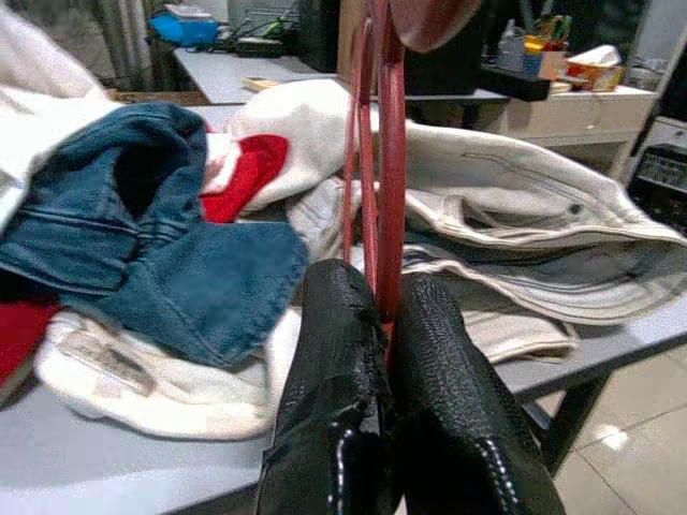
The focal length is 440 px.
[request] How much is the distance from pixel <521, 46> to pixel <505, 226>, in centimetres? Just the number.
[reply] 87.3
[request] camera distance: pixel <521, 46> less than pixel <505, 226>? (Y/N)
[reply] N
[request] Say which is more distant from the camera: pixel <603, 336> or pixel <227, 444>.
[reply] pixel <603, 336>
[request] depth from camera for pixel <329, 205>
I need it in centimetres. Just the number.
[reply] 31.8
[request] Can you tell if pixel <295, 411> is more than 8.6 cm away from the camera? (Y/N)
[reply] N
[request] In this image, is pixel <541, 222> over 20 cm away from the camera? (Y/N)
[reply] Y
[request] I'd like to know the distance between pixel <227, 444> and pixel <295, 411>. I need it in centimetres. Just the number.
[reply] 16.2
